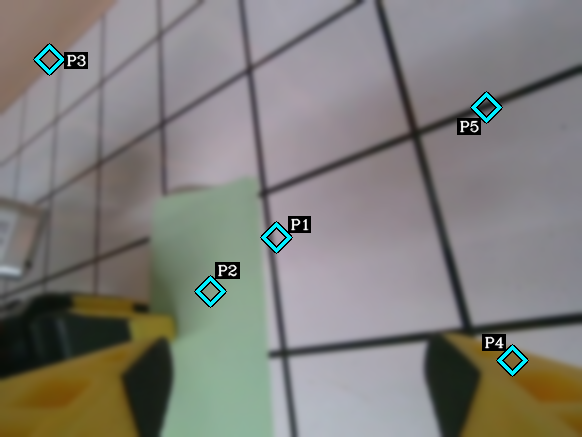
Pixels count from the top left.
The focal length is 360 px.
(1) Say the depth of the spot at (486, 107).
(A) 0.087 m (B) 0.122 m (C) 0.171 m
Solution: C
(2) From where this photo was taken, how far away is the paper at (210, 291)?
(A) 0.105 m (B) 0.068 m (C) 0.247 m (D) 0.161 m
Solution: C
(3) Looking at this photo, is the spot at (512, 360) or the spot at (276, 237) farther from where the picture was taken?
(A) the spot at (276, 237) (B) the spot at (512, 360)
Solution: A
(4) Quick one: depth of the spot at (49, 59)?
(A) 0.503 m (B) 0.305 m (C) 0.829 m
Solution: A
